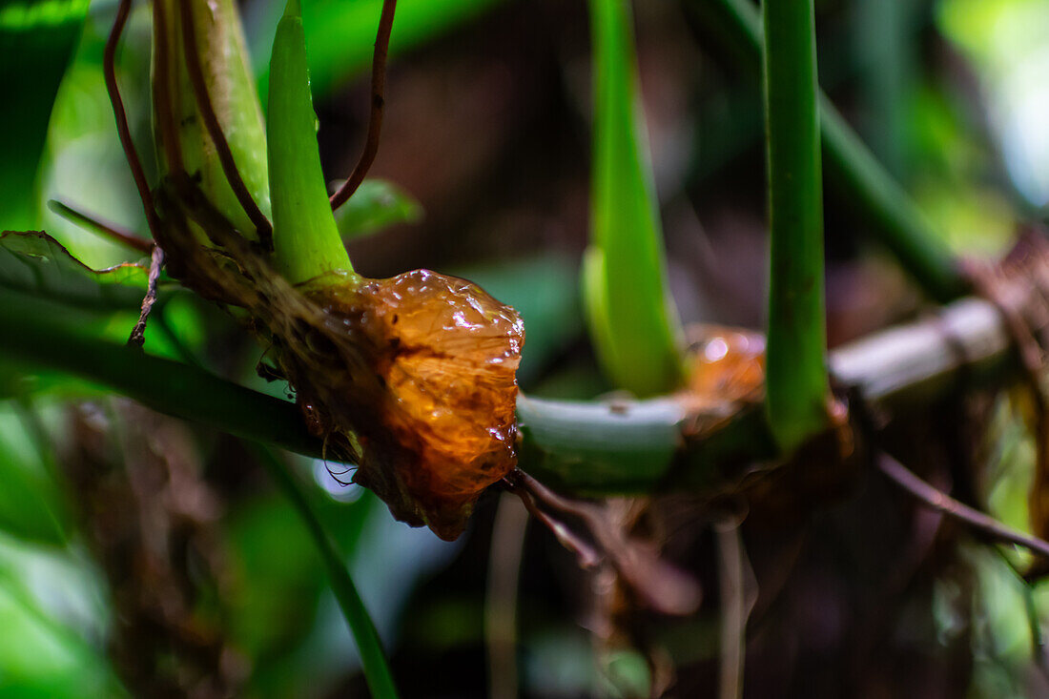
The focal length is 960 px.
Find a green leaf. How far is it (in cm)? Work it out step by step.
Location: (376, 209)
Edges: (335, 220), (418, 199)
Apparent size = √((418 − 335)² + (220 − 199)²) = 86 px
Actual size ≈ 1.5 cm
Distance from the camera = focal length × actual size / apparent size = 960 × 1.5 / 86 = 16.7 cm
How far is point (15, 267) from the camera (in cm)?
11.9
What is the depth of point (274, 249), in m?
0.122
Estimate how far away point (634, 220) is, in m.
0.195
